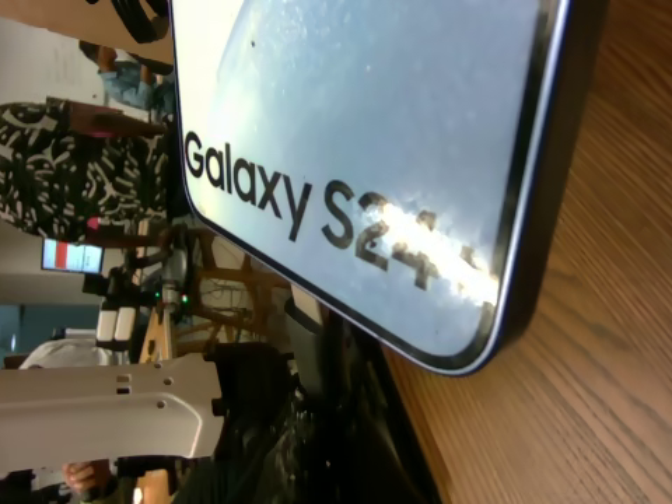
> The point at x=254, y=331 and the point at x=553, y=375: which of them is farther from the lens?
point at x=254, y=331
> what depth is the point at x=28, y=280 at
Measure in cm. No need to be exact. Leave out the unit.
335
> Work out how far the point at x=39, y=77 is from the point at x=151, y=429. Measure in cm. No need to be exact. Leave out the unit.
340
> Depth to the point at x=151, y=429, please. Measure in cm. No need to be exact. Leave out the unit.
31
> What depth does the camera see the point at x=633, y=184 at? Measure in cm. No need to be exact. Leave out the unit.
25
